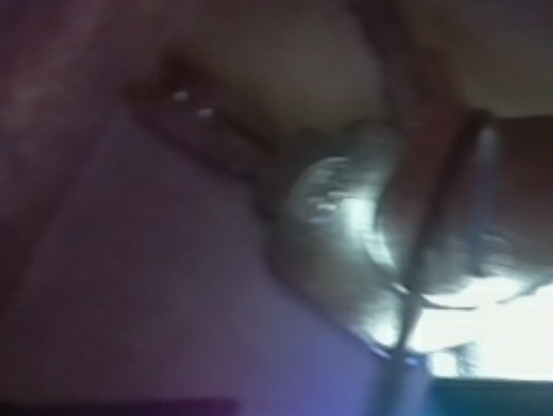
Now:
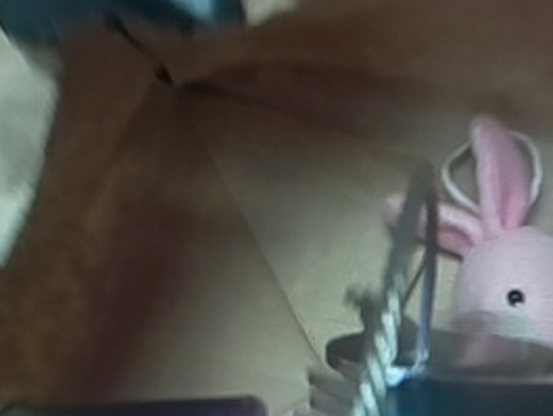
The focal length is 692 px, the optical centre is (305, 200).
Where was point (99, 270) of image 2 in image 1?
[22, 224]
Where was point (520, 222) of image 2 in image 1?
out of view
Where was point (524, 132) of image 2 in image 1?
out of view
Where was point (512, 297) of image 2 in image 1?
out of view
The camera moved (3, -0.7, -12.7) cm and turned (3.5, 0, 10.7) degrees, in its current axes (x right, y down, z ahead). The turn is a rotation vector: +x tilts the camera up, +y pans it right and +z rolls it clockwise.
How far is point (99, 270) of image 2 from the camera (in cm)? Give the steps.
In image 1: (22, 224)
Lens distortion: small
With the camera's turn undone = (22, 224) rotated by (-3.5, 0, -10.7) degrees = (34, 319)
Disparity in x = 34 - 99 = -65 px
Pixels from centre = 34 - 305 = -271 px
Depth = (focal length × move right - pixels from centre × move ahead) / disparity = (692 × 3 - (-271) × (-12.7)) / (-65) = (2076 - 3441.7) / (-65) = -1365.7 / (-65) = 21.0 cm
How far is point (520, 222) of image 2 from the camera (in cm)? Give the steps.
In image 1: out of view, so can't triangulate
Estimated depth ≈ 18.2 cm
